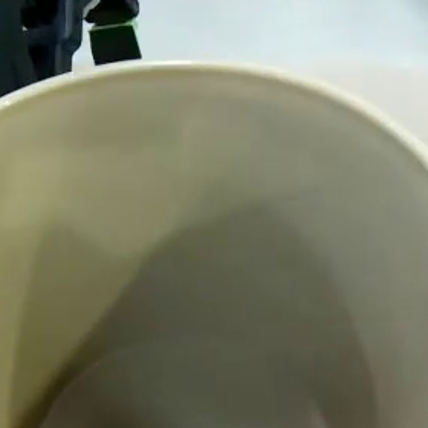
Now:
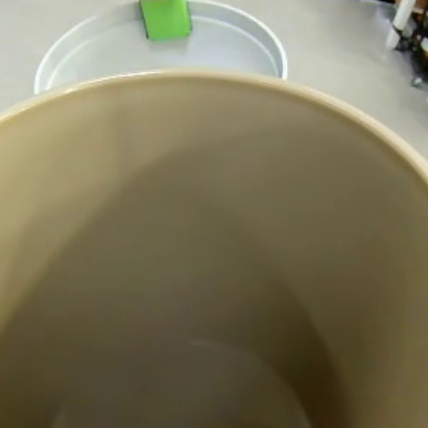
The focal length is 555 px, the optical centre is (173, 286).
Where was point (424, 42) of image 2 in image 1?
out of view
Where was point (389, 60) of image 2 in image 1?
out of view
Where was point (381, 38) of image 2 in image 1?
out of view
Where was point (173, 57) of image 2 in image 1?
out of view
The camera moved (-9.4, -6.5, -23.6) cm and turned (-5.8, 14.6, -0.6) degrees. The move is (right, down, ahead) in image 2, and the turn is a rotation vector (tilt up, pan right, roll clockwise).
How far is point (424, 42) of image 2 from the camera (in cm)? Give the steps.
Match in image 1: out of view, so can't triangulate
Estimated depth ≈ 232.3 cm
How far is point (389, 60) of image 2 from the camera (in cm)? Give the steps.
Match in image 1: out of view, so can't triangulate
Estimated depth ≈ 240.7 cm
